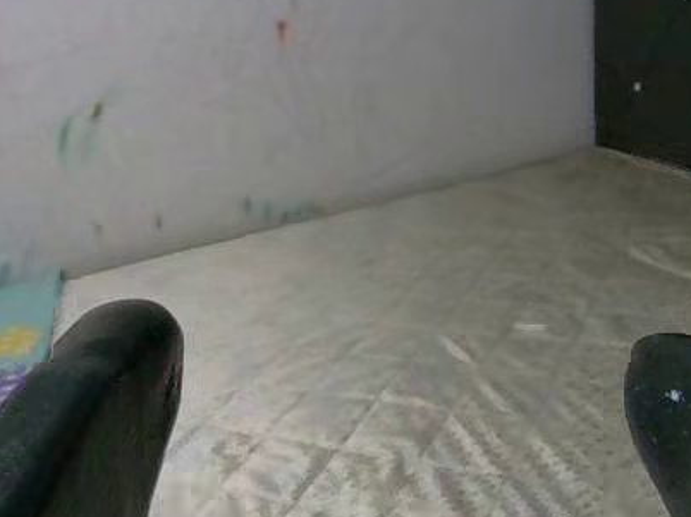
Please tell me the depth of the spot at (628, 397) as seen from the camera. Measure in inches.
Its depth is about 3.9 in.
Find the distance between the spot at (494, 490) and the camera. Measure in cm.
Around 64.8 cm.
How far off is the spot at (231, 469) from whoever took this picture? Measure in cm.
The camera is 74.0 cm from the spot at (231, 469).
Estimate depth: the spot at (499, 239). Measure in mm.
I'd estimate 1215 mm.
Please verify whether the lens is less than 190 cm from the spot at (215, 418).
Yes
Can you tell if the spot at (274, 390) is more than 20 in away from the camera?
Yes
